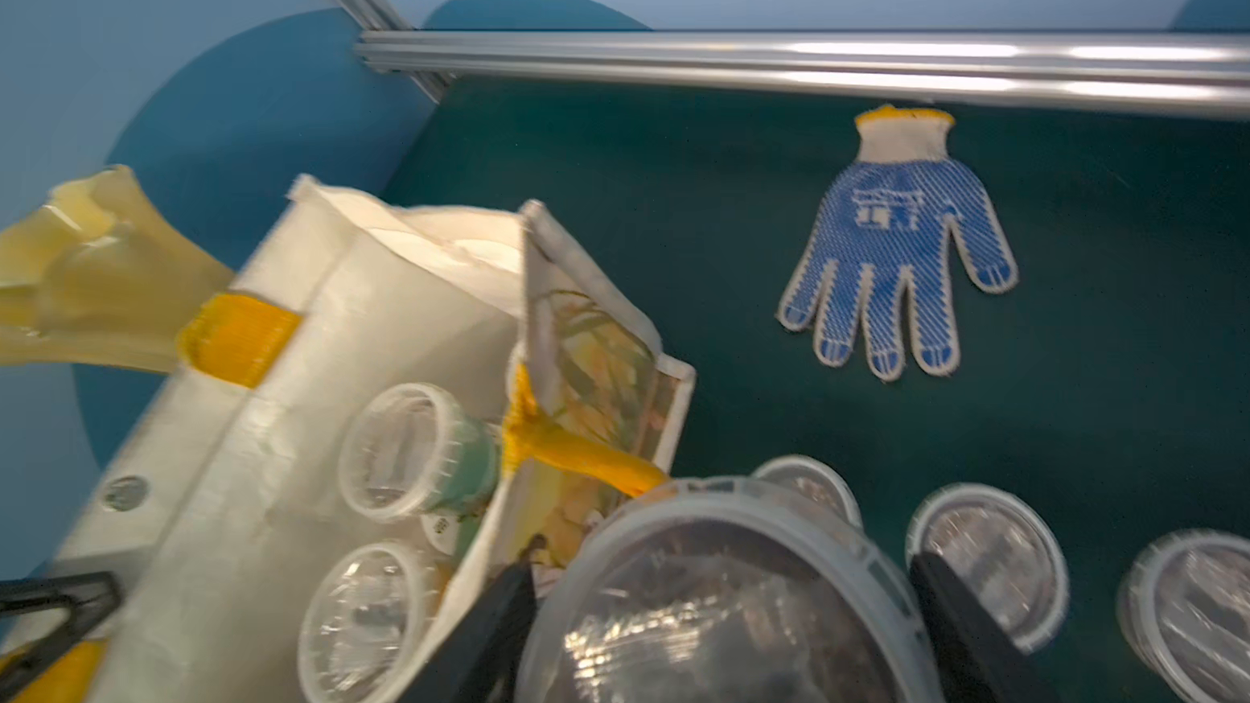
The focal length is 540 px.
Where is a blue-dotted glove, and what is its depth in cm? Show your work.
Location: (906, 196)
Endpoints: (820, 211), (1007, 289)
Size in pixels = sqrt((1007 - 820)**2 + (289 - 211)**2) = 203 px
Actual size ~ 14.3 cm
Depth = focal length * actual size / size in pixels = 540 * 14.3 / 203 = 38.0 cm
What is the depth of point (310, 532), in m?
0.294
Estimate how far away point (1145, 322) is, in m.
0.335
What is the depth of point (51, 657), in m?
0.221
